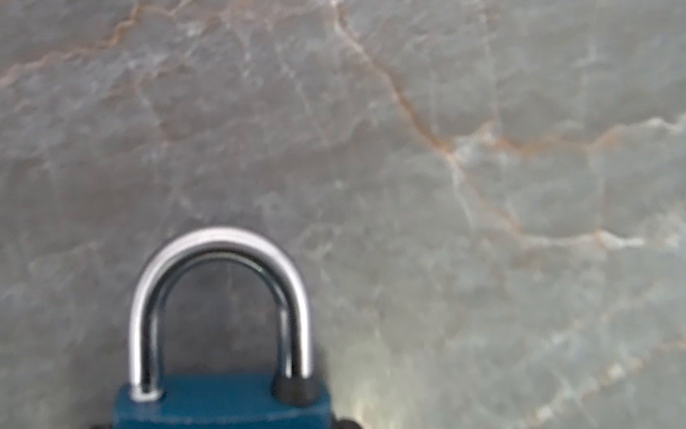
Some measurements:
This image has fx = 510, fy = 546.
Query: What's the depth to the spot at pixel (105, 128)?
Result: 8.7 centimeters
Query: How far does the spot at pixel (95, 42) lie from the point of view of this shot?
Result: 8.3 centimeters
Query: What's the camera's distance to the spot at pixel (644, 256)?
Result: 12.0 centimeters
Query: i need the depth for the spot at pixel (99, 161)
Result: 8.8 centimeters
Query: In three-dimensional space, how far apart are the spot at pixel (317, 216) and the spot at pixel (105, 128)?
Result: 4.3 centimeters
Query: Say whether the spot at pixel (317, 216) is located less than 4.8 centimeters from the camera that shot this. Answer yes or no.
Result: no
